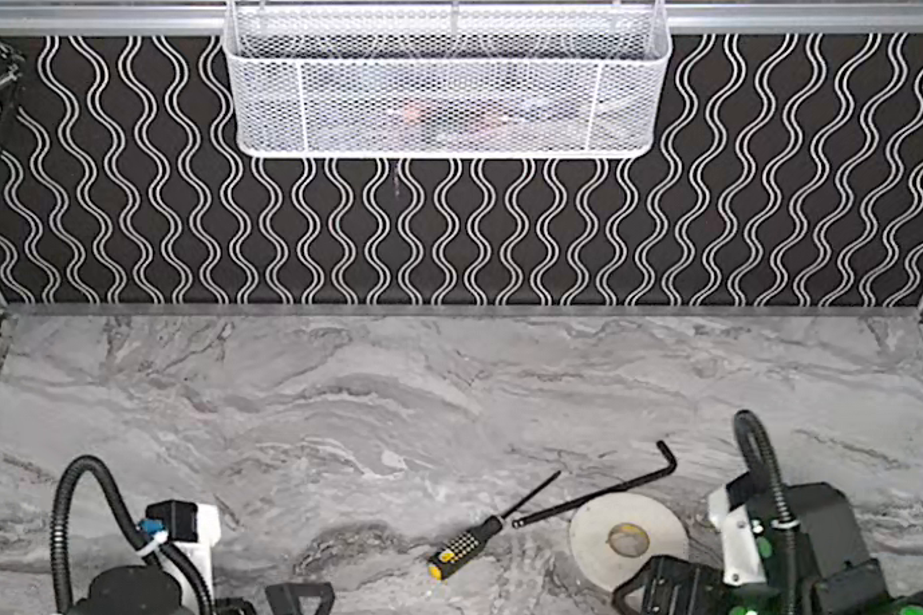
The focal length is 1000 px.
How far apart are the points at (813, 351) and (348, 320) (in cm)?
55.7
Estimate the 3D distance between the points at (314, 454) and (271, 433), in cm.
5.7
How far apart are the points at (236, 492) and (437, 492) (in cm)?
21.4
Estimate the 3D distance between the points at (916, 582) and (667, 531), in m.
0.246
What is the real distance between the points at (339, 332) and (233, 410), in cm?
16.5
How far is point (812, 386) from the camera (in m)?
1.157
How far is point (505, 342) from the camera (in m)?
1.202
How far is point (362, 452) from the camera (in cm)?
109.9
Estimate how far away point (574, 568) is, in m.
1.003
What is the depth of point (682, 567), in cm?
76.0
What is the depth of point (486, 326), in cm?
121.3
